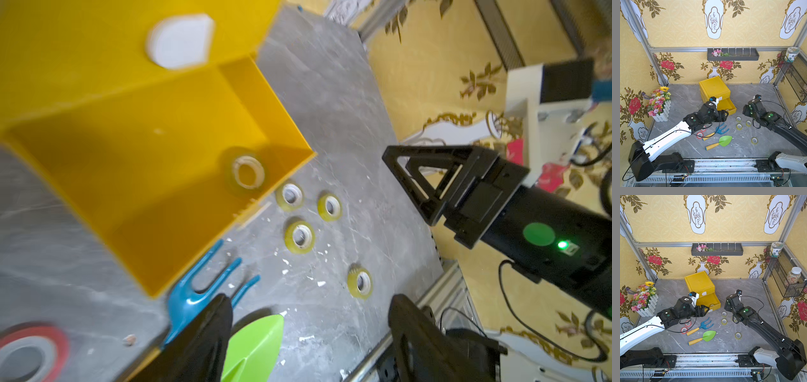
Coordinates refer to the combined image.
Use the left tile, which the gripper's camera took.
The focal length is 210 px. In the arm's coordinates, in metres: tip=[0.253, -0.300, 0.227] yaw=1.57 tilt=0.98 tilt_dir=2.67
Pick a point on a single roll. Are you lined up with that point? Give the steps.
Single roll: pixel (246, 172)
Going straight down, the gripper lands at: (209, 284)
Error right in the image: about 0.008 m
Error up in the image: about 0.114 m
Image right, in the arm's axes = (cos(yaw), sin(yaw)) = (cos(1.57), sin(1.57)) = (0.001, 1.000)
Image up, in the arm's axes = (-sin(yaw), cos(yaw)) = (-1.000, 0.001)
Move = error right * image right + error up * image up = 0.008 * (0.001, 1.000) + 0.114 * (-1.000, 0.001) = (-0.114, 0.008) m
Goal = tip + move = (0.253, -0.300) + (-0.114, 0.008) = (0.139, -0.292) m
Length of the move = sqrt((-0.114)^2 + 0.008^2) = 0.114 m
Lined up (within 0.02 m)? 0.114 >= 0.02, so no
